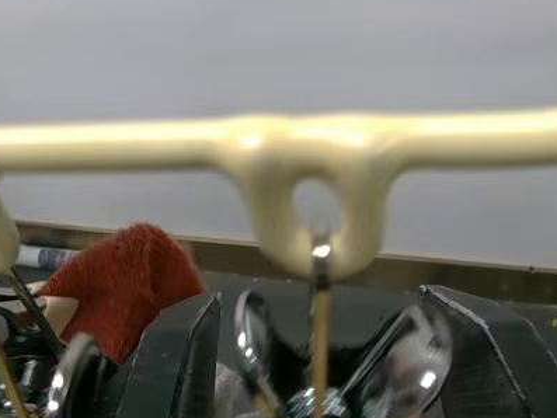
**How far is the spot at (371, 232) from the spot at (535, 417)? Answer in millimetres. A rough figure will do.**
33

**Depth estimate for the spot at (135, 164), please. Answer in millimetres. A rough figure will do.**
78

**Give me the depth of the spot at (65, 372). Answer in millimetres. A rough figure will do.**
69

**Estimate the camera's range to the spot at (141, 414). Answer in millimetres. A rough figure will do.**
63

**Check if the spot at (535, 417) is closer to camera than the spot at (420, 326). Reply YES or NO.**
YES

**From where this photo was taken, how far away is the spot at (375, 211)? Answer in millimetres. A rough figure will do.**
80

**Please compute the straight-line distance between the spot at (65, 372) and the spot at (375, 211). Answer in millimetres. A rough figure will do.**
48

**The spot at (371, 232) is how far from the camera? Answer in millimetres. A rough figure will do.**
83

